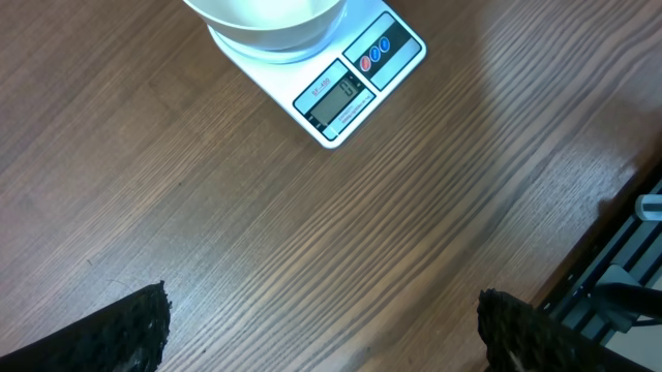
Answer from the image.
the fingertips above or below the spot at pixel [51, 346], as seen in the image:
above
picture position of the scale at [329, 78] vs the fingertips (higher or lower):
higher
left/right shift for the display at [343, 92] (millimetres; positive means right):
+12
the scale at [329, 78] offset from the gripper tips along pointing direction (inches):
10.8
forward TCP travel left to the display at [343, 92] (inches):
10.6
